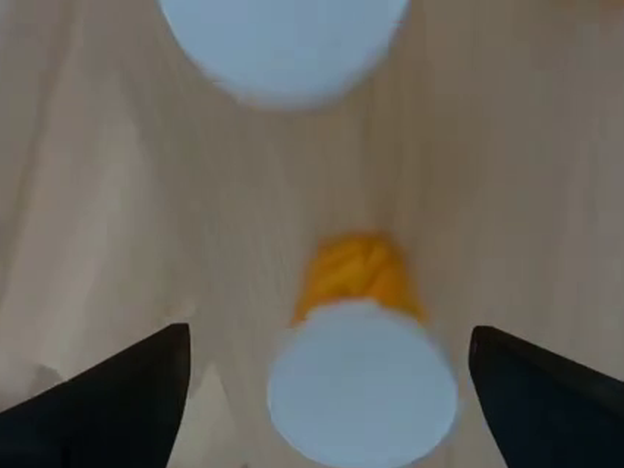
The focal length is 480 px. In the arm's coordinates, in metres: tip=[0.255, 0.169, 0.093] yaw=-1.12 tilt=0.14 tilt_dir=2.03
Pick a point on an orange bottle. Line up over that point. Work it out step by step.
Orange bottle: at (361, 373)
Spot straight below the gripper: (341, 351)
Gap right in the image ≈ 0.005 m
Gap up in the image ≈ -0.004 m
Image right, in the arm's axes = (cos(yaw), sin(yaw)) = (cos(-1.12), sin(-1.12)) = (0.436, -0.900)
Image up, in the arm's axes = (-sin(yaw), cos(yaw)) = (0.900, 0.436)
Move = gap right * image right + gap up * image up = 0.005 * (0.436, -0.900) + (-0.004) * (0.900, 0.436) = (-0.001, -0.006) m
Target = tip + move = (0.255, 0.169) + (-0.001, -0.006) = (0.254, 0.163) m
Distance to move = sqrt((-0.001)^2 + (-0.006)^2) = 0.006 m
Already lined up (within 0.02 m)? 0.006 < 0.02, so yes
